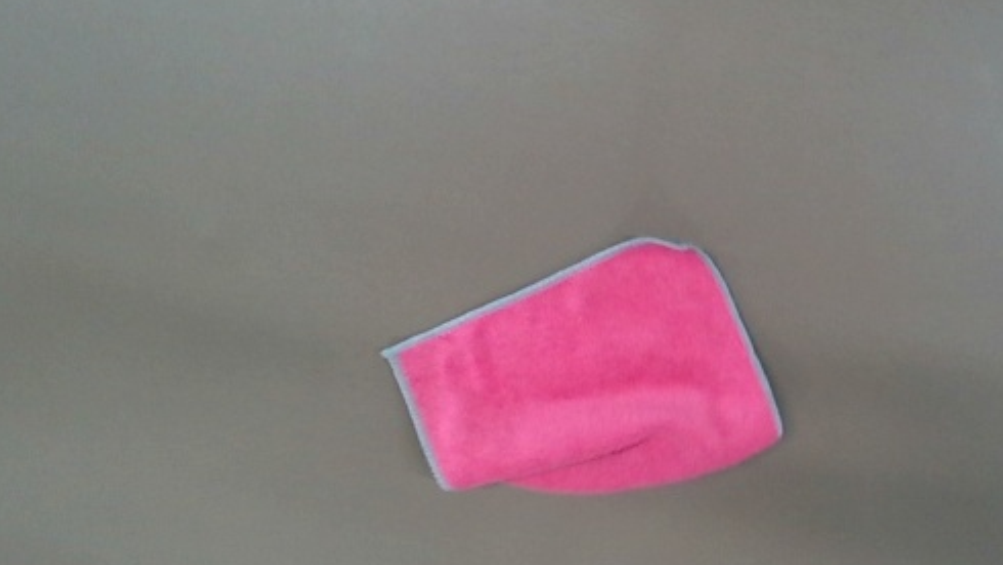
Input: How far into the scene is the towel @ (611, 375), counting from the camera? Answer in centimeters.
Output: 55 cm
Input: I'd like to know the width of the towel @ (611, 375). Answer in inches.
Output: 6 in
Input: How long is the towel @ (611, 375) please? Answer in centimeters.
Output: 24 cm
